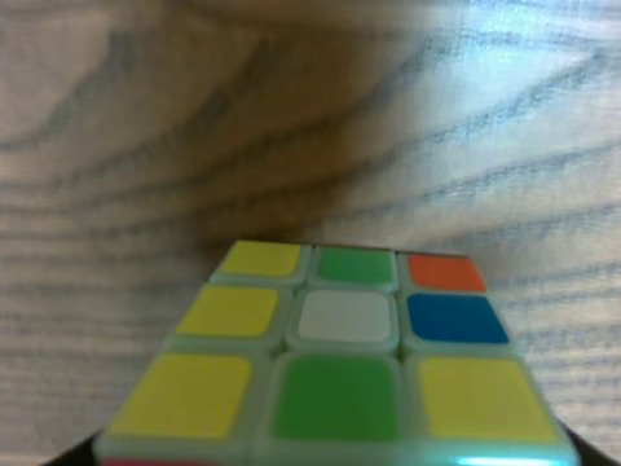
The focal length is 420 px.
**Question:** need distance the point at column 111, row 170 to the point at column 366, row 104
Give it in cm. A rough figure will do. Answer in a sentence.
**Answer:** It comes to 6 cm.

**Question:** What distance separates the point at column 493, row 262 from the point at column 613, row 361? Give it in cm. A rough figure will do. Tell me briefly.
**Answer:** About 4 cm.

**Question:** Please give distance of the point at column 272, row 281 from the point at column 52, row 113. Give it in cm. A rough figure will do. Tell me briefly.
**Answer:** 6 cm or so.

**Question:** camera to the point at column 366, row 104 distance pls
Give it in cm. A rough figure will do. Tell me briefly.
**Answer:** Somewhere near 9 cm.

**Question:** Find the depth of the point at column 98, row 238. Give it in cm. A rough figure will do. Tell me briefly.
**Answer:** Roughly 11 cm.

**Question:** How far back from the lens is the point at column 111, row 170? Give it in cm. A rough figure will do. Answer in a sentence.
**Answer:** Its depth is about 10 cm.

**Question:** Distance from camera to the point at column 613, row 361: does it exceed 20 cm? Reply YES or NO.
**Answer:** NO.

